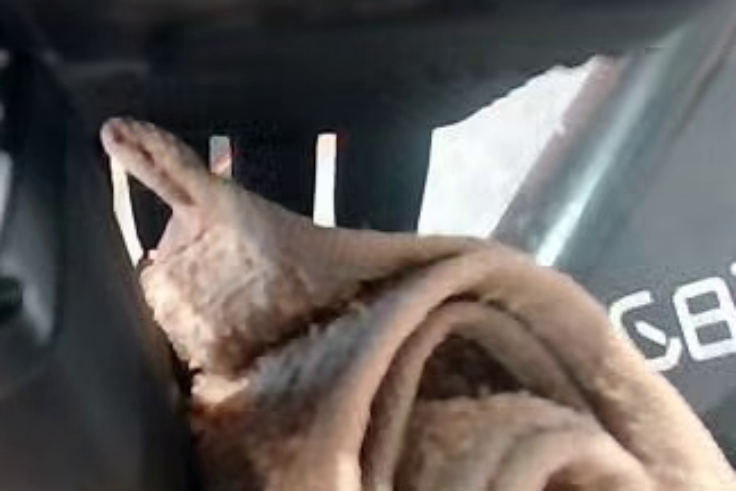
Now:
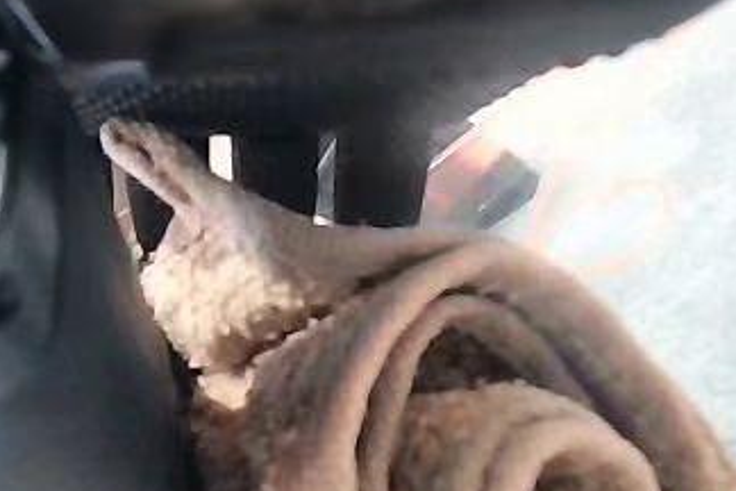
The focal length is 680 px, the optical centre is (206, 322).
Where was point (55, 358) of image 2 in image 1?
on the gripper
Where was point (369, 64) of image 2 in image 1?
on the gripper
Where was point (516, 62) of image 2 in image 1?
on the gripper
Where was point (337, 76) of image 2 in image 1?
on the gripper
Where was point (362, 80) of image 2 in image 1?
on the gripper
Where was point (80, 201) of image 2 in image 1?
on the gripper
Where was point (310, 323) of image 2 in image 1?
moved
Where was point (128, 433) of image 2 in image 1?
on the gripper
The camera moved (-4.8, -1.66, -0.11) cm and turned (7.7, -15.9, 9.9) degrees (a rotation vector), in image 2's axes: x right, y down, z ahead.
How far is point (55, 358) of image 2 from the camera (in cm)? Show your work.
In image 1: it moves with the camera, so can't triangulate
Estimated depth ~ 5.5 cm
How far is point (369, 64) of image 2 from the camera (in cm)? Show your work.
In image 1: it moves with the camera, so can't triangulate
Estimated depth ~ 6.0 cm
